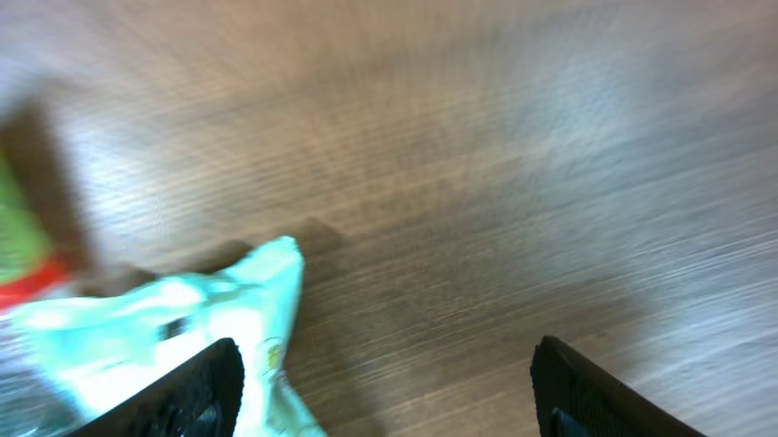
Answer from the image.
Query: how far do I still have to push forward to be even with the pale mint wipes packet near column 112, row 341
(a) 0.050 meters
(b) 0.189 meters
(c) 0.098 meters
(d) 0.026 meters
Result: (d)
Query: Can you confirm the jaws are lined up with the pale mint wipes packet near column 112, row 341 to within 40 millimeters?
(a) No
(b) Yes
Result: (a)
